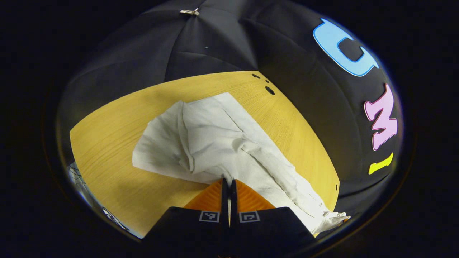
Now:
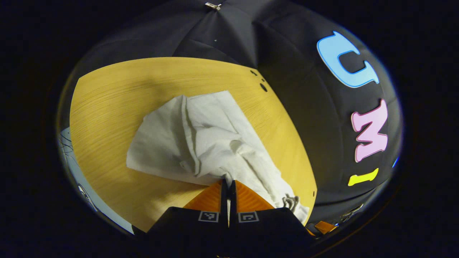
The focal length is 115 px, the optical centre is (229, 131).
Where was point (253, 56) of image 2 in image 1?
[251, 57]
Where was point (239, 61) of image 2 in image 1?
[238, 65]
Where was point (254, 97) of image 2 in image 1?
[261, 101]
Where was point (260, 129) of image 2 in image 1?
[273, 133]
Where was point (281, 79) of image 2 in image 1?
[285, 78]
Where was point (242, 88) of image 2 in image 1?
[248, 94]
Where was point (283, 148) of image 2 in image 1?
[300, 149]
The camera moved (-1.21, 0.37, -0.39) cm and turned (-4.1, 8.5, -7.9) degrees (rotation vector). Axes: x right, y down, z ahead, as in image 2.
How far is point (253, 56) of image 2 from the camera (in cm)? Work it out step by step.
In image 1: (251, 57)
Lens distortion: too large to triangulate
Depth by eye ≈ 43.1 cm
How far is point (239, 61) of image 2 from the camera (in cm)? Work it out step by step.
In image 1: (238, 65)
Lens distortion: too large to triangulate
Depth by eye ≈ 45.6 cm
